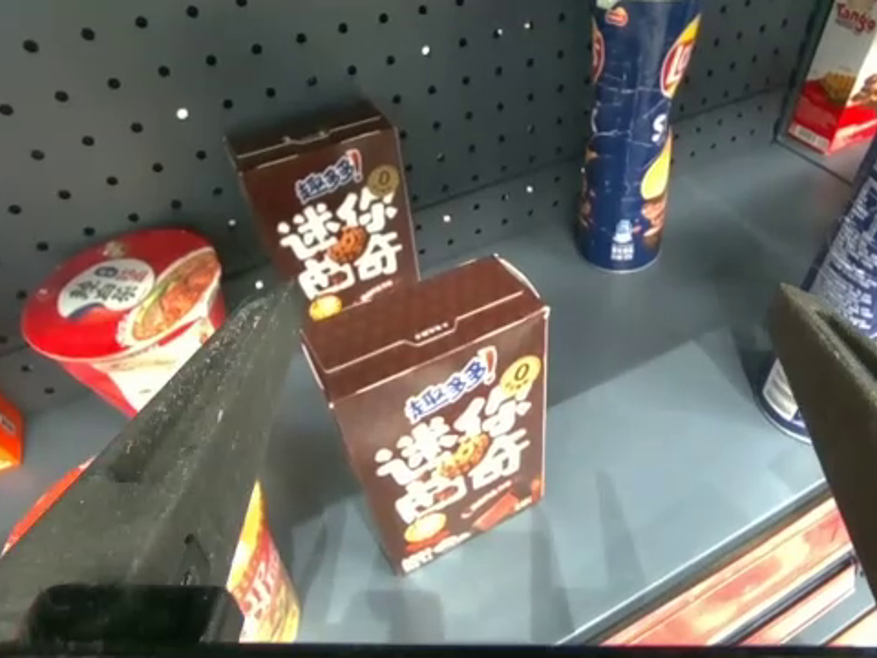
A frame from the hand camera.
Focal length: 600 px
Rotate the picture 90 degrees clockwise: which edge, bottom or top, is the noodle cup now closer to?
=> top
Which side, left or right, should the arm veer to deliberately nudge the noodle cup?
=> left
